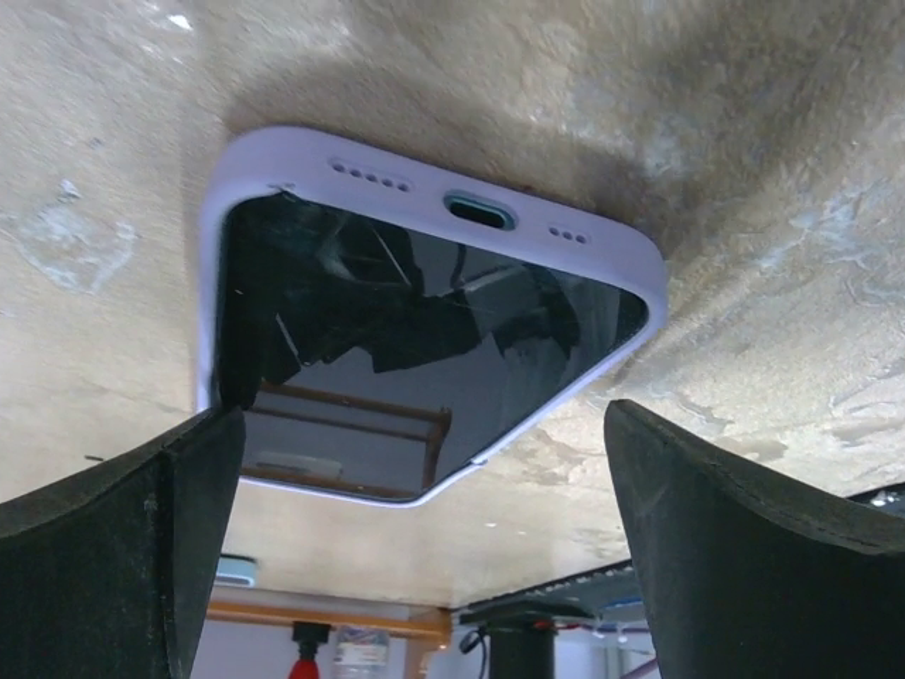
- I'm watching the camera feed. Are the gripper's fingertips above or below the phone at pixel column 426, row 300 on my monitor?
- below
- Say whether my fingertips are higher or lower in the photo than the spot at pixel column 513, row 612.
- higher
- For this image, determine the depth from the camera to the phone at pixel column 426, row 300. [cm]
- 10.7 centimetres
